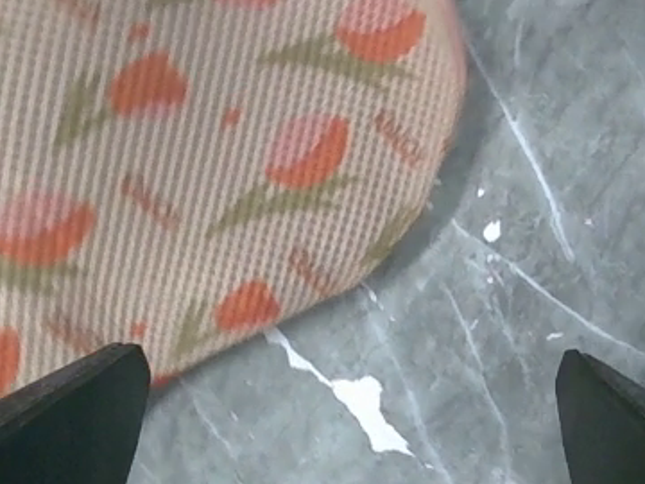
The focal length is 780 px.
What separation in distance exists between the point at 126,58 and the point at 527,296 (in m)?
0.164

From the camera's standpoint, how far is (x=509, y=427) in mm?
287

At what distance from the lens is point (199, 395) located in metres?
0.288

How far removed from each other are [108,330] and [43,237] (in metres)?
0.034

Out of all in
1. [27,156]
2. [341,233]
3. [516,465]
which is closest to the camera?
[27,156]

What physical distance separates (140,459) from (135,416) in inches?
5.84

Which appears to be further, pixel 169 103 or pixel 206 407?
pixel 206 407

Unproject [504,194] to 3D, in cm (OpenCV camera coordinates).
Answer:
(7.0, -1.8, 29.2)

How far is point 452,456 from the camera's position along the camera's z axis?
28.7 centimetres

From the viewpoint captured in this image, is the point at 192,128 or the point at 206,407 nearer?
the point at 192,128

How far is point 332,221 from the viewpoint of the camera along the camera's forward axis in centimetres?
25.2

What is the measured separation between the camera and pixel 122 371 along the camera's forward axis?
5.51 inches

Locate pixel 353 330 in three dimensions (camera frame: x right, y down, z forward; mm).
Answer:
(12, 33, 289)

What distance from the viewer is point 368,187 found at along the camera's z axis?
0.829ft

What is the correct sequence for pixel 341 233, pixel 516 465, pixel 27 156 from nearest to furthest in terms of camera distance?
pixel 27 156
pixel 341 233
pixel 516 465

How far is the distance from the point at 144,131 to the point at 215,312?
0.060 metres

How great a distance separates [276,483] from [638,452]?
0.206 m

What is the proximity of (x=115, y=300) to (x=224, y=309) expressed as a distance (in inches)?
1.32

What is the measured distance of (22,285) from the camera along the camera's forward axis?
0.235 m

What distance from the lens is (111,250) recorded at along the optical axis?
0.242 metres

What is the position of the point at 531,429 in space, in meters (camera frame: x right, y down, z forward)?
(0.080, 0.071, 0.287)

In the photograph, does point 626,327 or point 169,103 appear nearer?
point 169,103

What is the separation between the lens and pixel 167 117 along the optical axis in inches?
9.53
